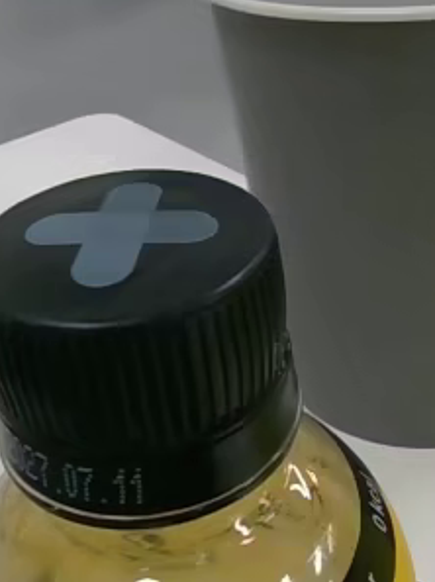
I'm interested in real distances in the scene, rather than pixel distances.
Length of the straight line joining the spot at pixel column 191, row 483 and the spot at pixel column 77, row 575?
about 20 millimetres
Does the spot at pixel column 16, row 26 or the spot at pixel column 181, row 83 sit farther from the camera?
the spot at pixel column 181, row 83
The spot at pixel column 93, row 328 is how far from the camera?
about 76 millimetres
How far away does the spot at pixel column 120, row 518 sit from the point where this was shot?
about 86 millimetres
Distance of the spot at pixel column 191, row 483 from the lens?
about 85 millimetres
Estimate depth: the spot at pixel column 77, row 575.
about 92 millimetres
